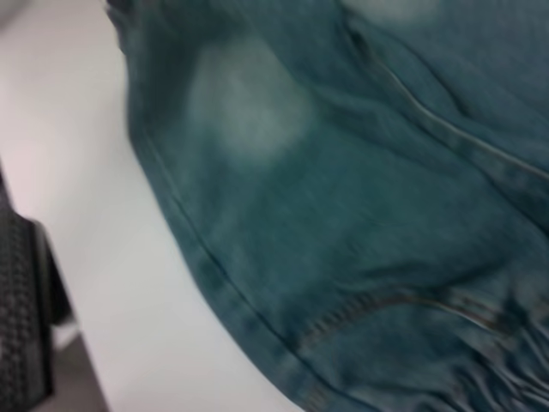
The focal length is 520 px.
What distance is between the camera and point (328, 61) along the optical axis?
38.7 centimetres

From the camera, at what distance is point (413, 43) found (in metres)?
0.356

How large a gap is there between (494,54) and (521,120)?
0.053m

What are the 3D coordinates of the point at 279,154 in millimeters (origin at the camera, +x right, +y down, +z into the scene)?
(-1, -39, 378)

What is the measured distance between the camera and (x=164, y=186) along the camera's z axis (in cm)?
42.7

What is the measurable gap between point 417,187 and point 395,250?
4.1 centimetres

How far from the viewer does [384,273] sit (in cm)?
29.4

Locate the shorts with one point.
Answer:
(360, 223)

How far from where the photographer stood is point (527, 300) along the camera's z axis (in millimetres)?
251

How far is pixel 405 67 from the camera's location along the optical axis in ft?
1.132

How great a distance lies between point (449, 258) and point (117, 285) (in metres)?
0.250

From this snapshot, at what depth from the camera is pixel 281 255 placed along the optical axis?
1.098ft

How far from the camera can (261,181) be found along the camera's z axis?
37.4cm

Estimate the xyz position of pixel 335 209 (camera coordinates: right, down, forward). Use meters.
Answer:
(0.035, 0.001, 0.330)

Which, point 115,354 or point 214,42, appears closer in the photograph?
point 115,354

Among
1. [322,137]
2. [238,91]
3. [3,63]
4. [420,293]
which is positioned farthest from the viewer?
[3,63]

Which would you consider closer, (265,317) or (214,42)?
(265,317)

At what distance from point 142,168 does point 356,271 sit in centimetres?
23.4
